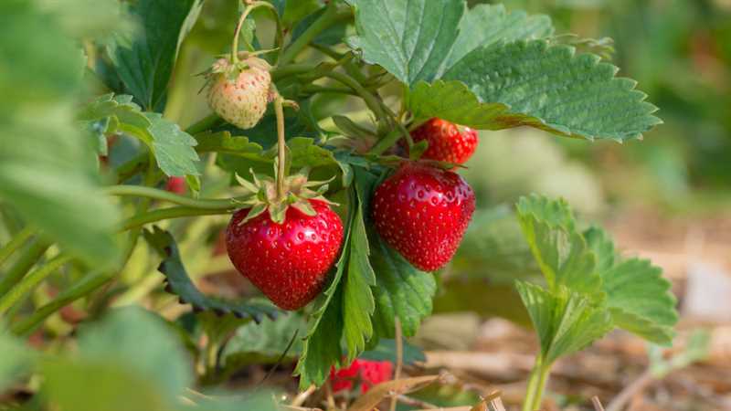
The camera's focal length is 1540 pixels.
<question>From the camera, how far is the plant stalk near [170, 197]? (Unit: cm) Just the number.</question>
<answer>44.9</answer>
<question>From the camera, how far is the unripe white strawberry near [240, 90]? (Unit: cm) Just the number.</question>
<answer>44.6</answer>
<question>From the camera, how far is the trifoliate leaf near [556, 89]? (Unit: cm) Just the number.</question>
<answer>46.3</answer>
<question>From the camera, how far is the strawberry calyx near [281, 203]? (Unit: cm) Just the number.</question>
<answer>45.7</answer>
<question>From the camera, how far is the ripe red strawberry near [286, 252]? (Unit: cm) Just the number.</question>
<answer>45.7</answer>
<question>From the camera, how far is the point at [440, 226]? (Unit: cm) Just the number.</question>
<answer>48.0</answer>
